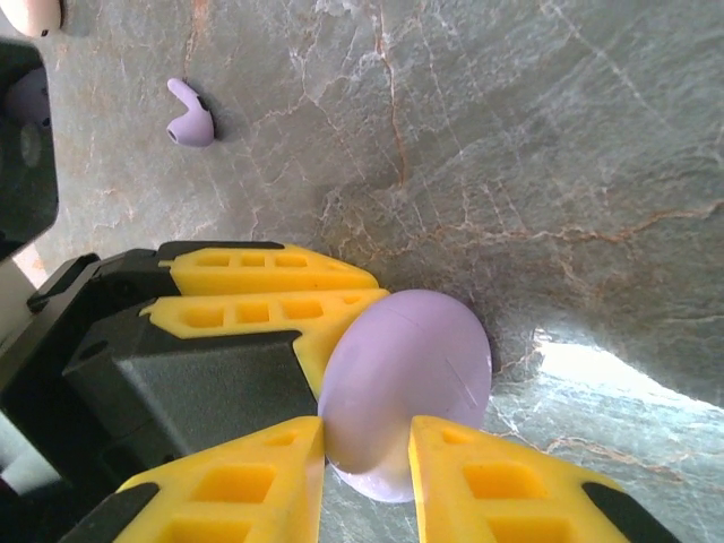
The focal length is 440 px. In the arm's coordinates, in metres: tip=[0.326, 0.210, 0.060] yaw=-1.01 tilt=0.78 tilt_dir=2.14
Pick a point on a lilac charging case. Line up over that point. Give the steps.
Lilac charging case: at (407, 379)
Spot straight below the gripper: (368, 434)
Error right in the image ~ 0.001 m
Error up in the image ~ 0.010 m
Image right, in the arm's axes = (cos(yaw), sin(yaw)) = (cos(-1.01), sin(-1.01)) = (0.532, -0.847)
Image up, in the arm's axes = (-sin(yaw), cos(yaw)) = (0.847, 0.532)
Move = error right * image right + error up * image up = 0.001 * (0.532, -0.847) + 0.010 * (0.847, 0.532) = (0.009, 0.004) m
Target = tip + move = (0.326, 0.210) + (0.009, 0.004) = (0.335, 0.214) m
Length of the move = sqrt(0.009**2 + 0.004**2) = 0.010 m
Lined up before moving (within 0.02 m)? 0.010 < 0.02, so yes
